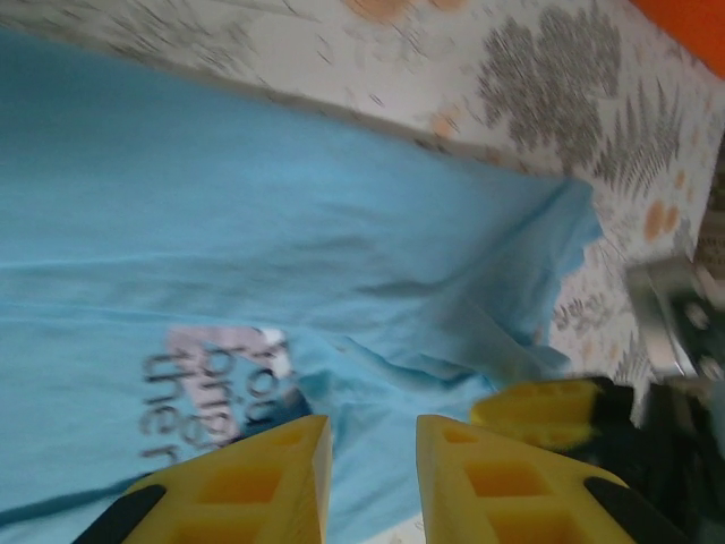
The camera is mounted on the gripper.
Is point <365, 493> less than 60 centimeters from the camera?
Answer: yes
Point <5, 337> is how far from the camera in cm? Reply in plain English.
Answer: Approximately 13.5 centimeters.
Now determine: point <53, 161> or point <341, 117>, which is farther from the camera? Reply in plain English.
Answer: Point <341, 117>, by depth.
